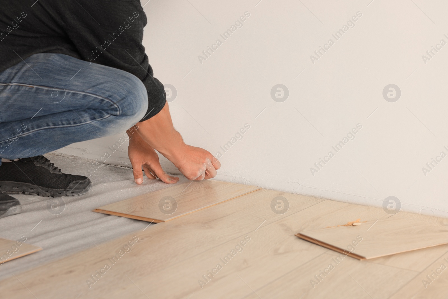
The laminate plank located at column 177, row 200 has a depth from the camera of 131.3 centimetres.
